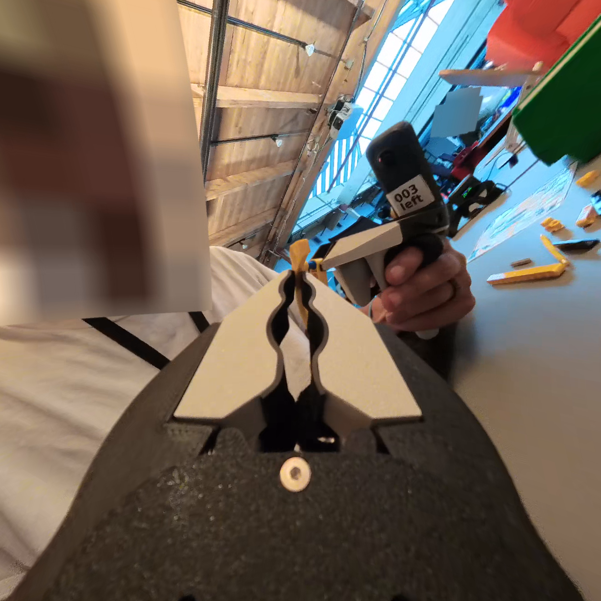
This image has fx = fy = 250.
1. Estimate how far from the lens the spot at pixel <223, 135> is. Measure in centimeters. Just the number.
342.9
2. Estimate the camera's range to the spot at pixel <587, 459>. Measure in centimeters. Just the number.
10.5
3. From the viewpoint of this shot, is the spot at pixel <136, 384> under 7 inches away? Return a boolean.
false
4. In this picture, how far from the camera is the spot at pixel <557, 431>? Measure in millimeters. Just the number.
122
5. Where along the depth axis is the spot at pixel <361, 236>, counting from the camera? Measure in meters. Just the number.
0.170
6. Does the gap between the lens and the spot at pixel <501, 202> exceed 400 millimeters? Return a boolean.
true
